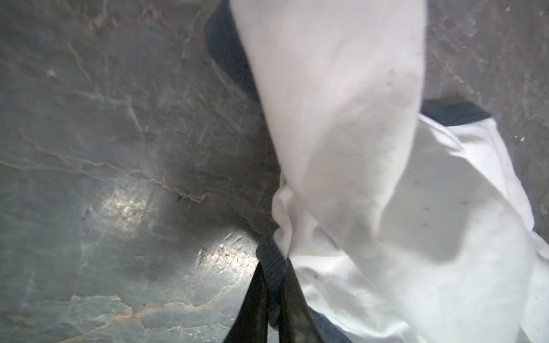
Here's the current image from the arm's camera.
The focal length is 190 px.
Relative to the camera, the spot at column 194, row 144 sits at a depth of 3.9 in.
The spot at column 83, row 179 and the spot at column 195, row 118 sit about 2.1 in from each other.
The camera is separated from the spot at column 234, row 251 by 4.5 in.
